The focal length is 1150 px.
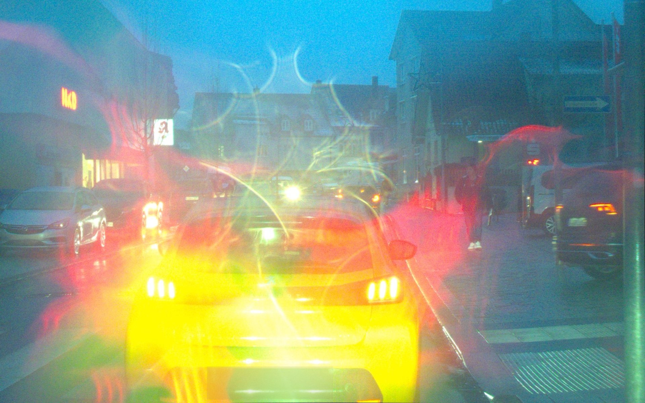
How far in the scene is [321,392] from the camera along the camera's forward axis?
598 centimetres

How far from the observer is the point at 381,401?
5.98 meters

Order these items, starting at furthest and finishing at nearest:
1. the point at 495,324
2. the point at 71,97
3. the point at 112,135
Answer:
1. the point at 112,135
2. the point at 71,97
3. the point at 495,324

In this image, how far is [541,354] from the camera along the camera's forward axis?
10033mm

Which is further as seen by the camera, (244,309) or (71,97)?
(71,97)

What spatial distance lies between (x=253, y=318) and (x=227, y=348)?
213 millimetres

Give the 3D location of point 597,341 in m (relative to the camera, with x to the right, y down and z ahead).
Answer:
(2.52, 1.30, 10.47)

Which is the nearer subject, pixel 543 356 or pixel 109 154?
pixel 543 356

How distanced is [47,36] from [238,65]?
65.7 m

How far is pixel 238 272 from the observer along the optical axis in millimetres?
6090

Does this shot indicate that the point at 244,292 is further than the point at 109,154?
No

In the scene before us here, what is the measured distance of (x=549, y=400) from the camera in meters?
7.97

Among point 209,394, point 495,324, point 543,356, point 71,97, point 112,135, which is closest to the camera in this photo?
point 209,394

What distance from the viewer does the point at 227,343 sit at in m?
6.05

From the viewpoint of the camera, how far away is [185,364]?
6075mm

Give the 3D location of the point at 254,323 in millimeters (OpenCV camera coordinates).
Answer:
(-345, 654, 6024)

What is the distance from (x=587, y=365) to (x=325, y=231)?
3985 millimetres

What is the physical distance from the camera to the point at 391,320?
20.2ft

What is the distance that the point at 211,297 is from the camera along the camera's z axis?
6.10 metres

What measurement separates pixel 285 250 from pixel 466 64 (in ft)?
191

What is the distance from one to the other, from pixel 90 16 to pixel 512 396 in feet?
211

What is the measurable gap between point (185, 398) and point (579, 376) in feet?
12.5

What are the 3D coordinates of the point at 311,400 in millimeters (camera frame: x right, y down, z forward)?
(-46, 1045, 5965)
